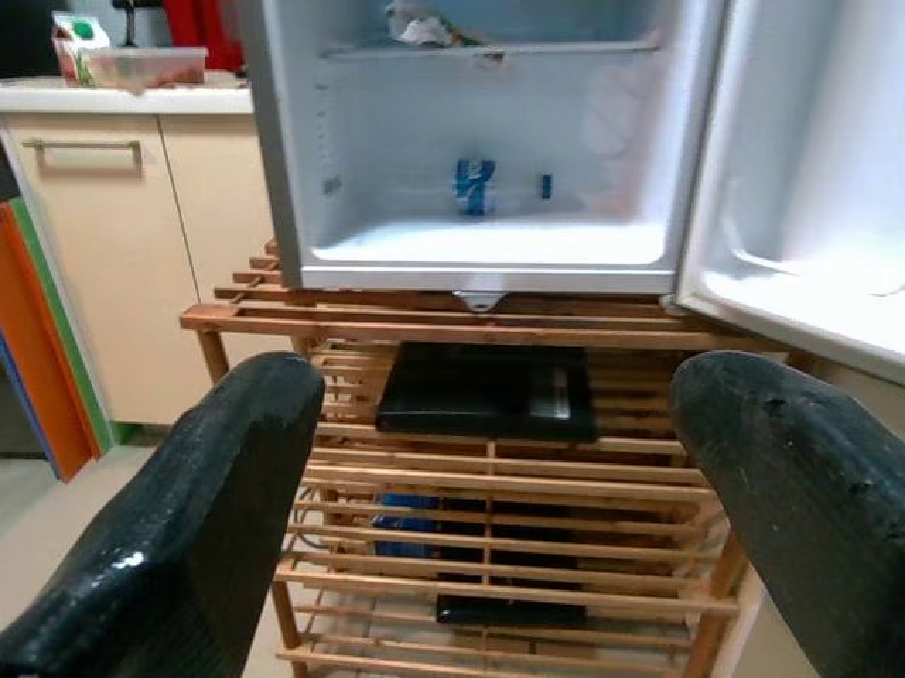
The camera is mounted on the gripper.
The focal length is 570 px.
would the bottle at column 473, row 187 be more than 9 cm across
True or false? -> false
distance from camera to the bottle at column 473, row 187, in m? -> 0.679 m
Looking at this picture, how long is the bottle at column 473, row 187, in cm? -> 6.8 cm
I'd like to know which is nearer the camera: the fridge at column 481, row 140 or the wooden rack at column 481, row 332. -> the wooden rack
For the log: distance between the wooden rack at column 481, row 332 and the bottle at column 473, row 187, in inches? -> 8.9 in
